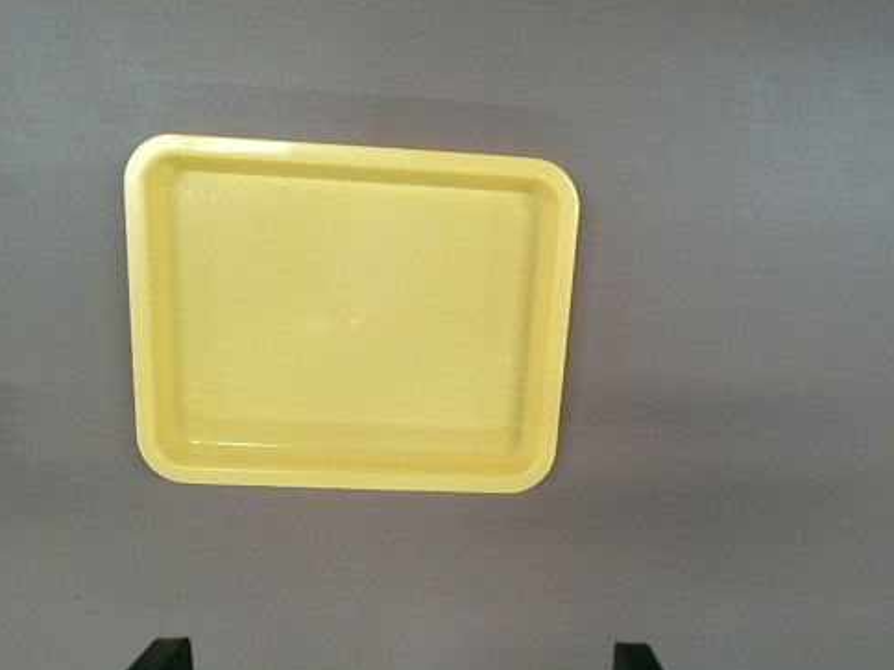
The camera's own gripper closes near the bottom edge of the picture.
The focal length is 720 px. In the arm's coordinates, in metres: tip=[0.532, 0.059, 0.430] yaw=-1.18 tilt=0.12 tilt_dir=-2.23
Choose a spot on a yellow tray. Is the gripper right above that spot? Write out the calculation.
Yellow tray: pixel (350, 312)
Spot straight below the gripper: (409, 359)
Offset right in the picture ≈ -0.046 m
Offset up in the picture ≈ 0.040 m
Picture right, in the arm's axes = (cos(yaw), sin(yaw)) = (cos(-1.18), sin(-1.18)) = (0.381, -0.925)
Picture up, in the arm's axes = (-sin(yaw), cos(yaw)) = (0.925, 0.381)
Move = offset right × picture right + offset up × picture up = -0.046 × (0.381, -0.925) + 0.040 × (0.925, 0.381) = (0.019, 0.058) m
Goal = tip + move = (0.532, 0.059) + (0.019, 0.058) = (0.551, 0.117) m
Distance to move = √(0.019² + 0.058²) = 0.061 m
Lined up (within 0.02 m)? 0.061 ≥ 0.02, so no
